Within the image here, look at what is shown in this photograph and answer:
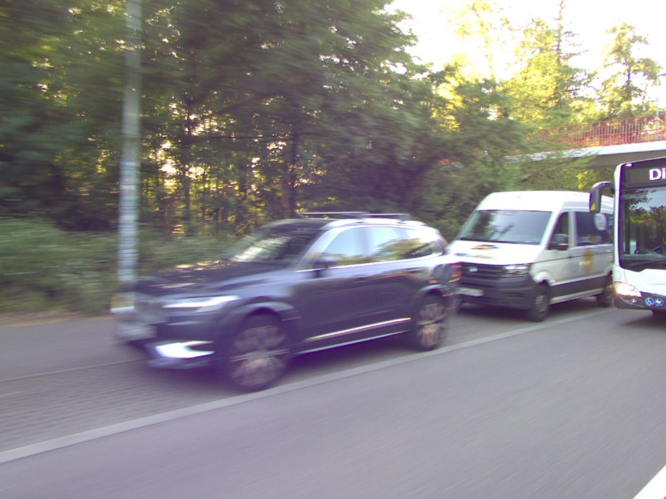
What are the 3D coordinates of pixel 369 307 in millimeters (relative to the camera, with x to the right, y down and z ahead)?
(428, 660, 6276)

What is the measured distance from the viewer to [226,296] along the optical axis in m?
4.94

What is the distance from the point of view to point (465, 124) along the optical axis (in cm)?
1528

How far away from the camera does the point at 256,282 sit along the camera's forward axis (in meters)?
5.20

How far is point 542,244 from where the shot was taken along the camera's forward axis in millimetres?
10109

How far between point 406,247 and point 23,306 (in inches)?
227

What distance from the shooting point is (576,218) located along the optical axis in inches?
441

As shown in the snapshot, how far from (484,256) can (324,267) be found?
531 centimetres

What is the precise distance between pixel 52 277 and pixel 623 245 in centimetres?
1016

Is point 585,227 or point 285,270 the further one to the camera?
point 585,227

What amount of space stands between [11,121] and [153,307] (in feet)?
15.6

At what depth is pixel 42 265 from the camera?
8.44 meters

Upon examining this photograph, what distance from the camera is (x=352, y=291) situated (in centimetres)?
608

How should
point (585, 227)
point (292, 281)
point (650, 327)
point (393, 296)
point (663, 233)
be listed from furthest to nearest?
1. point (663, 233)
2. point (585, 227)
3. point (650, 327)
4. point (393, 296)
5. point (292, 281)

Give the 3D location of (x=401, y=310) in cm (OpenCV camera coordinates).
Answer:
(86, 75, 678)

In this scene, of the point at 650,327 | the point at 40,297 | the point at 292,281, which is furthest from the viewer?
the point at 650,327

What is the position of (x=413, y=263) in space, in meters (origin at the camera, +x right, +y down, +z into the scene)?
(1.06, 0.18, 7.04)

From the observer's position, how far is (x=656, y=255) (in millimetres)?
9614

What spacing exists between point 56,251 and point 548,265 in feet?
28.8

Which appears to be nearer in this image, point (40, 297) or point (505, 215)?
point (40, 297)

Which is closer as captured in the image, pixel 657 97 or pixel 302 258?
pixel 302 258

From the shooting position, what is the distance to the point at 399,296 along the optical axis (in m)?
6.67

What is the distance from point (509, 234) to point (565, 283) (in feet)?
4.85
